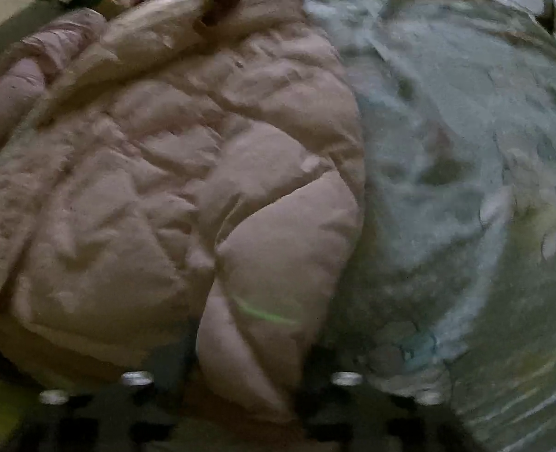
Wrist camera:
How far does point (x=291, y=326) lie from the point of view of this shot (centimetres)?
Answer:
9.2
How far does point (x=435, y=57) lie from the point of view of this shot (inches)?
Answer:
9.3
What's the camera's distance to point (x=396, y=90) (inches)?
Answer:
8.4
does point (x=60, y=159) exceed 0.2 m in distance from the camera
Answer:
Yes.
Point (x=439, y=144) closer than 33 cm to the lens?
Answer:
Yes.
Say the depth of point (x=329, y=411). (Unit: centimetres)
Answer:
6.8
